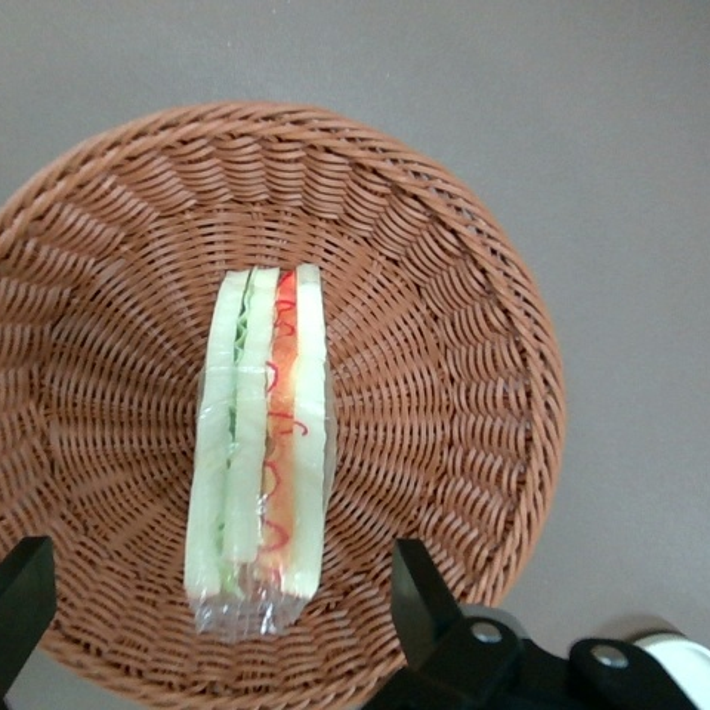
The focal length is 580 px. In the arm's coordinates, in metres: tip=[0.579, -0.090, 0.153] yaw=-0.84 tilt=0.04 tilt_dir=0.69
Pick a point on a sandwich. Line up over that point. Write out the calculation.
Sandwich: pixel (264, 444)
Spot straight below the gripper: (235, 495)
Offset right in the picture ≈ 0.011 m
Offset up in the picture ≈ 0.015 m
Picture right, in the arm's axes = (cos(yaw), sin(yaw)) = (cos(-0.84), sin(-0.84)) = (0.667, -0.745)
Picture up, in the arm's axes = (-sin(yaw), cos(yaw)) = (0.745, 0.667)
Move = offset right × picture right + offset up × picture up = 0.011 × (0.667, -0.745) + 0.015 × (0.745, 0.667) = (0.019, 0.002) m
Goal = tip + move = (0.579, -0.090) + (0.019, 0.002) = (0.598, -0.088) m
Distance to move = √(0.019² + 0.002²) = 0.019 m
Already lined up (within 0.02 m)? 0.019 < 0.02, so yes
